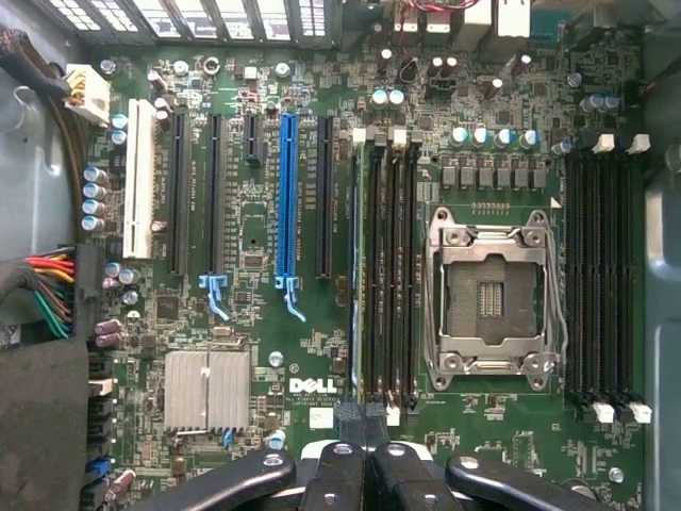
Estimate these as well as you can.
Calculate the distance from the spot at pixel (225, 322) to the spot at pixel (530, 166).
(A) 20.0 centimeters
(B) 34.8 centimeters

A

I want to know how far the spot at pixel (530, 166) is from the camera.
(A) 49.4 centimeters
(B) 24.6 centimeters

B

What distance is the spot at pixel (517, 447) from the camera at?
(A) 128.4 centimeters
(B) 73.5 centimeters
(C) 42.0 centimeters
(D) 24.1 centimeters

D

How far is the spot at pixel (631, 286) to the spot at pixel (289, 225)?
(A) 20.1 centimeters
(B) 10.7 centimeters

A

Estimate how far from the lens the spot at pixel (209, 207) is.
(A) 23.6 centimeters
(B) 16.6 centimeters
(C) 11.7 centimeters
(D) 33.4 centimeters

A

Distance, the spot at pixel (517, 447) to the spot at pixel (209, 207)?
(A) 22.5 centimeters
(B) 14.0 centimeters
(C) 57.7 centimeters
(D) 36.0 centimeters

A

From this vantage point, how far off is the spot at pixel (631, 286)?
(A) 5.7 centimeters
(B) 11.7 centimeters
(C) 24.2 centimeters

C

